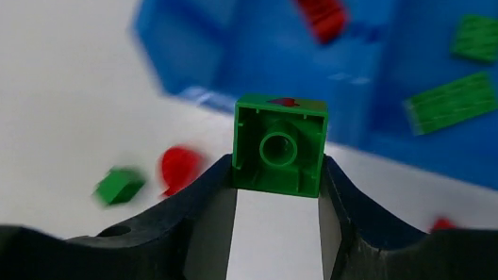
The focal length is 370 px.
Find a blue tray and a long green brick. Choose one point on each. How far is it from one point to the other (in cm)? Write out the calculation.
Blue tray: pixel (223, 30), depth ~ 34.3 cm
Long green brick: pixel (462, 100), depth ~ 28.6 cm
Gap in the image plane ~ 20.7 cm
Depth gap = 34.3 - 28.6 = 5.7 cm
Straight-line distance = sqrt(gap in the image plane**2 + depth gap**2) = sqrt(20.7**2 + 5.7**2) = 21.5 cm
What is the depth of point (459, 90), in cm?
28.8
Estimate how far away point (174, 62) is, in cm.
29.8
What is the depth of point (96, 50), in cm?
38.0
